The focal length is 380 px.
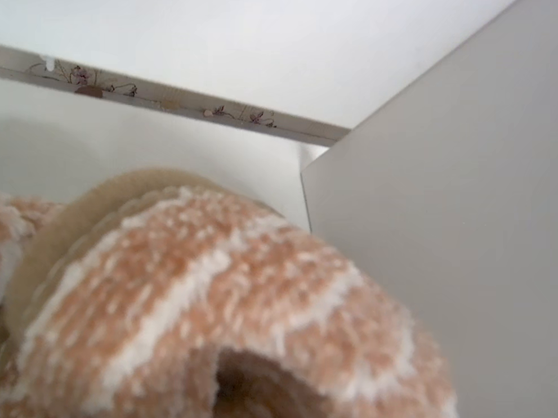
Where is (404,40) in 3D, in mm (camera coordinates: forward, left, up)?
(106, -29, 39)

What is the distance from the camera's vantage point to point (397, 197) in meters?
0.120

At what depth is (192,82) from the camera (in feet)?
0.349

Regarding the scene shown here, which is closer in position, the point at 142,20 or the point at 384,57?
the point at 142,20

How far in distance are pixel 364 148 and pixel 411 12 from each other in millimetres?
42

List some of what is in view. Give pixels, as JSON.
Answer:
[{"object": "cloth", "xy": [204, 308]}]

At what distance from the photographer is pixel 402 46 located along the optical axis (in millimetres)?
108

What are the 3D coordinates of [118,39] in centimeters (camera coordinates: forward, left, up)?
(8.9, 4.0, 4.0)

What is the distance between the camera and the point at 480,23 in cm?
10.5

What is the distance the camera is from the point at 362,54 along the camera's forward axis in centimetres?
10.8

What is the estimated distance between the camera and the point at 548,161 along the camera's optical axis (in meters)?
0.093

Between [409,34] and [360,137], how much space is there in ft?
0.115

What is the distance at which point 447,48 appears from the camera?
11.1 centimetres

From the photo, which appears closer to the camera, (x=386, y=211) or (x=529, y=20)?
(x=529, y=20)

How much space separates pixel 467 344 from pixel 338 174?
60 millimetres

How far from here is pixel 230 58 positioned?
0.331 feet

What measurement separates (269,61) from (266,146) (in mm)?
51
